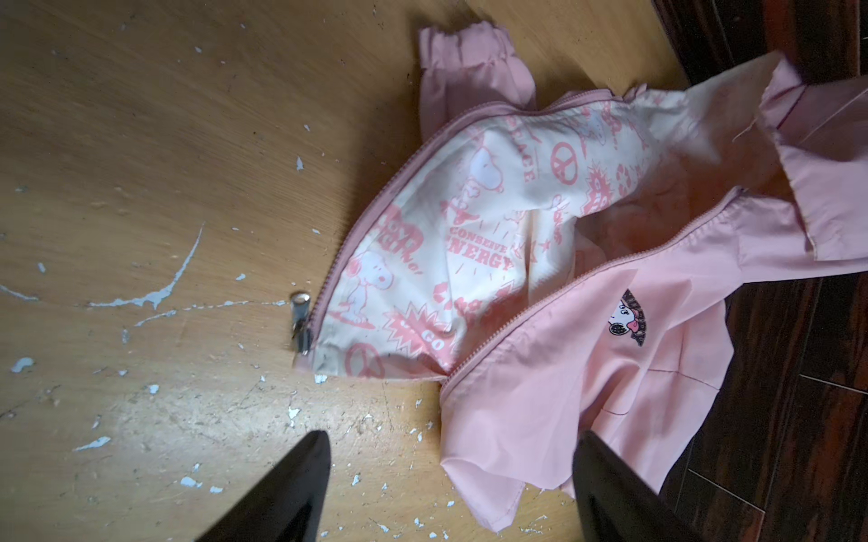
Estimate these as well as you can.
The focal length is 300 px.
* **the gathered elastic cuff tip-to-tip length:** 6.9 centimetres
